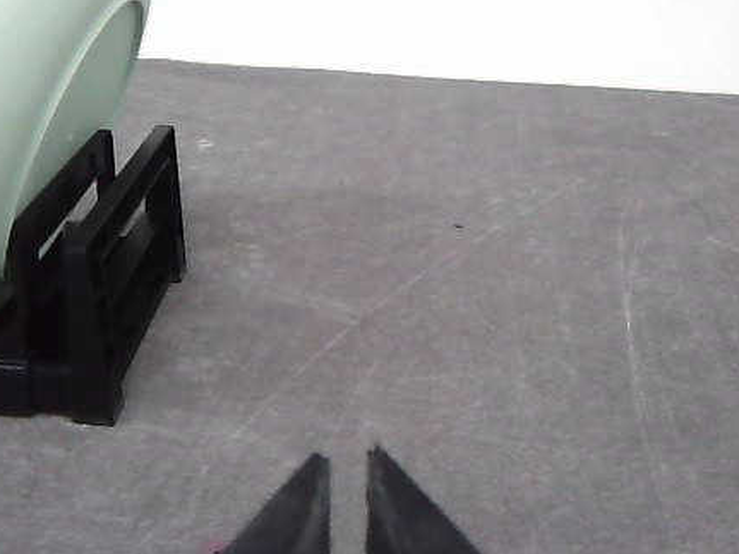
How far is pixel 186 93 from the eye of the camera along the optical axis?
0.625 meters

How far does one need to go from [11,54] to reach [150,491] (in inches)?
5.87

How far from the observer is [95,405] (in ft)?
0.957

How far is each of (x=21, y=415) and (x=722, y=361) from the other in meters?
0.302

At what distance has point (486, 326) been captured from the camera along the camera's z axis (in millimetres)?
371

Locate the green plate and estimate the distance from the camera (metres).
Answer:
(0, 107), 0.218 metres

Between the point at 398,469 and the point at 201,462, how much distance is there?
0.184 meters

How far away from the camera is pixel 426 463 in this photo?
29.0 centimetres

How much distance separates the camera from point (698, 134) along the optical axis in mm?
614

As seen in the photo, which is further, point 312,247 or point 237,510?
point 312,247

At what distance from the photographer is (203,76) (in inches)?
26.09

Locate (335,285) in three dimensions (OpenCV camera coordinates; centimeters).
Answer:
(-1.7, 0.4, 39.2)

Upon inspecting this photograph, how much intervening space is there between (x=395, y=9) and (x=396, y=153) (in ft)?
0.649

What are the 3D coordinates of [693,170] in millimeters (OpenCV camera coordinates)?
(225, -74, 550)

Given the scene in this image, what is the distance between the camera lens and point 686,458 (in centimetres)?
30.2

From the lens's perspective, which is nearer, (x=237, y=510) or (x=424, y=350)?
(x=237, y=510)

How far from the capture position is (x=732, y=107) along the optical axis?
2.233ft

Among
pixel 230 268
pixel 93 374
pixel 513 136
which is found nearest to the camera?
pixel 93 374
